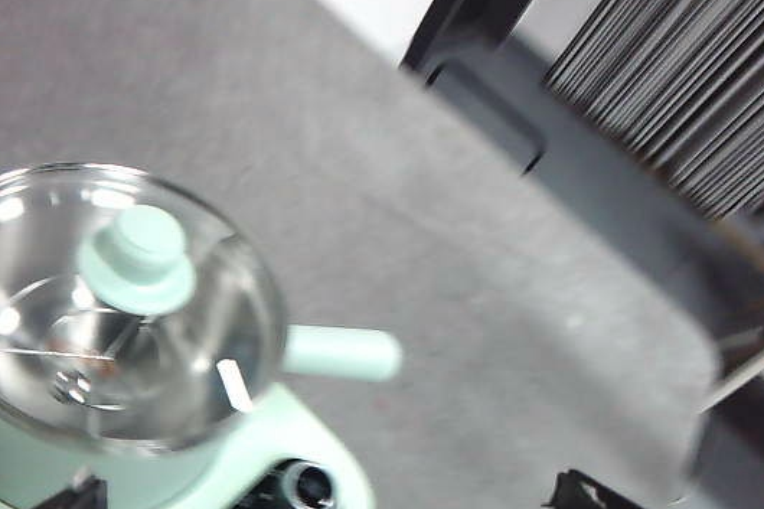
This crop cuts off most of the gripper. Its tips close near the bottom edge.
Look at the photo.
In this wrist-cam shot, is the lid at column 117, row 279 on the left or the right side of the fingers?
left
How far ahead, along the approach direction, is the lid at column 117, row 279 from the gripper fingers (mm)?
162 millimeters
